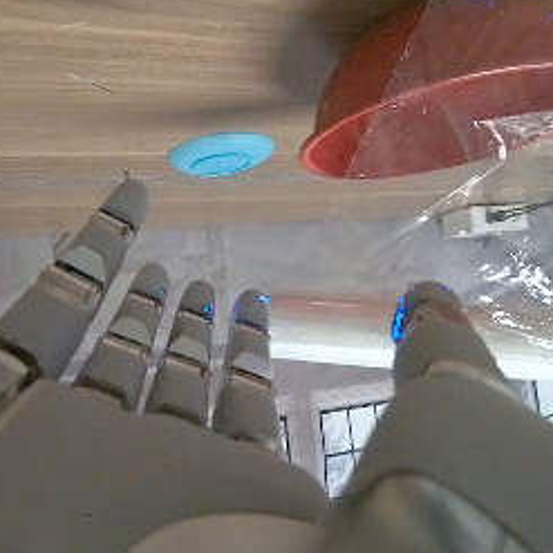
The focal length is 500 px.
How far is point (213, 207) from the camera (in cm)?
66.5
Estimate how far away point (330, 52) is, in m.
0.293
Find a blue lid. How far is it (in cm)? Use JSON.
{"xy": [211, 157], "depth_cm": 43.1}
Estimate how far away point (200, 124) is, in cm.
37.8
